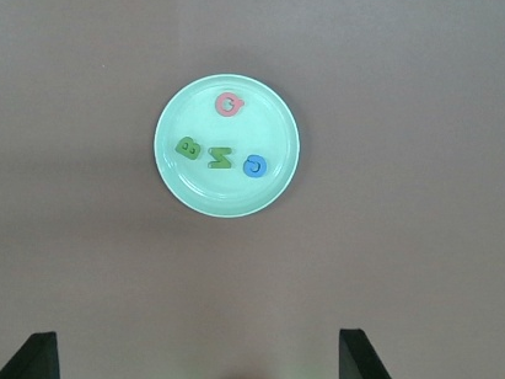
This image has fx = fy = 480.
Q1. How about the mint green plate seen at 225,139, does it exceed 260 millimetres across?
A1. No

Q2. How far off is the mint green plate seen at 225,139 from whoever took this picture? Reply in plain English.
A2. 670 millimetres.

